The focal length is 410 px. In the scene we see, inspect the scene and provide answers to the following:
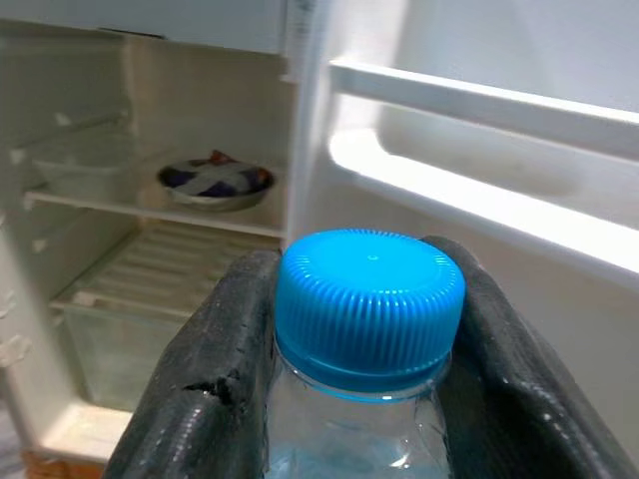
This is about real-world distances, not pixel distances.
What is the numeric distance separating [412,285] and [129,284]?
63.9 centimetres

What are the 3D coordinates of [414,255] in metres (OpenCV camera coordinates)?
(0.018, 0.004, 0.073)

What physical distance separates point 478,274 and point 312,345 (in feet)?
0.11

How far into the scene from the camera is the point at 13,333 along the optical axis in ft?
1.77

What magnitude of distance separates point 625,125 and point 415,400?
0.423 ft

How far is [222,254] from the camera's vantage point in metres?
0.72

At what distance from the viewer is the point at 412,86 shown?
181 mm

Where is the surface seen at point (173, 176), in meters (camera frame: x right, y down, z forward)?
(-0.198, -0.080, 0.549)

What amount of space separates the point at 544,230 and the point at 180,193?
446mm

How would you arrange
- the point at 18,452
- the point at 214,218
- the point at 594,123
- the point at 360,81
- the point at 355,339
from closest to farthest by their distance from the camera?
1. the point at 355,339
2. the point at 594,123
3. the point at 360,81
4. the point at 214,218
5. the point at 18,452

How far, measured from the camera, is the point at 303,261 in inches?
2.79

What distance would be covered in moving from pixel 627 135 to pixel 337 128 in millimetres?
118

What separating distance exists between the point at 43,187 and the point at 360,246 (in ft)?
1.94

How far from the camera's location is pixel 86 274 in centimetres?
64.3

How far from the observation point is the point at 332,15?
172 mm

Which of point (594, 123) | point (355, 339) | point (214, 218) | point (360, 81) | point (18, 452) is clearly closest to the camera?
point (355, 339)

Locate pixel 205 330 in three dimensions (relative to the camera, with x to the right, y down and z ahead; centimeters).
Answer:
(-1.8, 1.5, 6.3)

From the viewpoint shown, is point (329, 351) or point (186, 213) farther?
point (186, 213)

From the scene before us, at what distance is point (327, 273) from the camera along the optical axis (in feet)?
0.22

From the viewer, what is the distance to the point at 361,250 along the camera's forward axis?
7.5 cm

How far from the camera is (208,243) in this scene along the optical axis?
74.4 centimetres

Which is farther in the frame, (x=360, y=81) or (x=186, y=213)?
(x=186, y=213)

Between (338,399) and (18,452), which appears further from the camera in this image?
(18,452)
